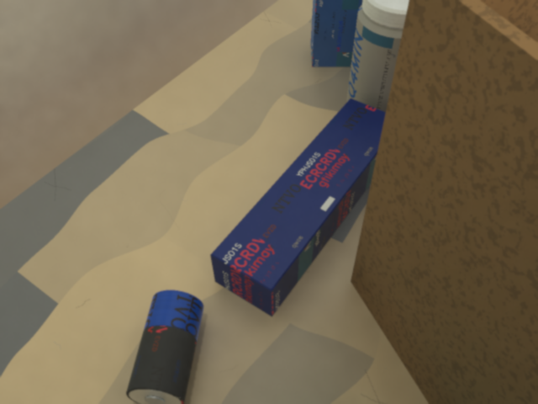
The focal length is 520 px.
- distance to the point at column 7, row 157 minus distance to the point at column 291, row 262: 16.7 cm
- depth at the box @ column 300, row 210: 35.6 cm
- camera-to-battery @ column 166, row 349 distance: 29.6 cm
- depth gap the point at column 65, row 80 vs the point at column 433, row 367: 22.6 cm
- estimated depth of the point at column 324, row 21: 47.5 cm
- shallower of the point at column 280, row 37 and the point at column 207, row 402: the point at column 207, row 402
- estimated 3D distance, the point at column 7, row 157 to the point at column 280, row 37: 29.6 cm
